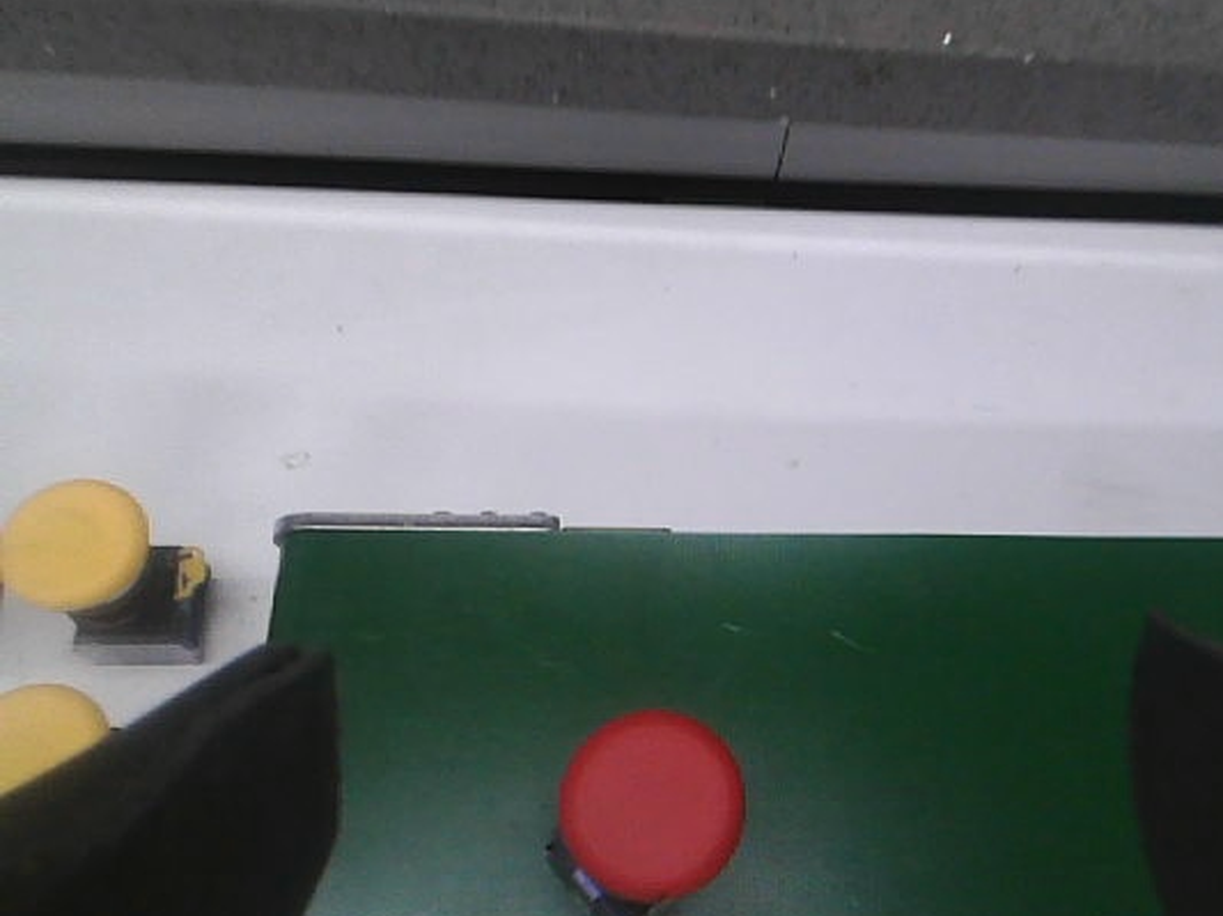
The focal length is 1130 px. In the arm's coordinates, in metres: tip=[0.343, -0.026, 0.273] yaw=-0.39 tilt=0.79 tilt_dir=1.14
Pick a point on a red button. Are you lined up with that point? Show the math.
Red button: at (655, 813)
Going straight down, the gripper lands at: (682, 877)
Error right in the image ≈ -0.006 m
Error up in the image ≈ 0.012 m
Image right, in the arm's axes = (cos(yaw), sin(yaw)) = (cos(-0.39), sin(-0.39)) = (0.925, -0.380)
Image up, in the arm's axes = (-sin(yaw), cos(yaw)) = (0.380, 0.925)
Move = error right · image right + error up · image up = -0.006 · (0.925, -0.380) + 0.012 · (0.380, 0.925) = (-0.001, 0.013) m
Target = tip + move = (0.343, -0.026) + (-0.001, 0.013) = (0.342, -0.013) m
Distance to move = √((-0.001)² + 0.013²) = 0.013 m
Lined up (within 0.02 m)? 0.013 < 0.02, so yes
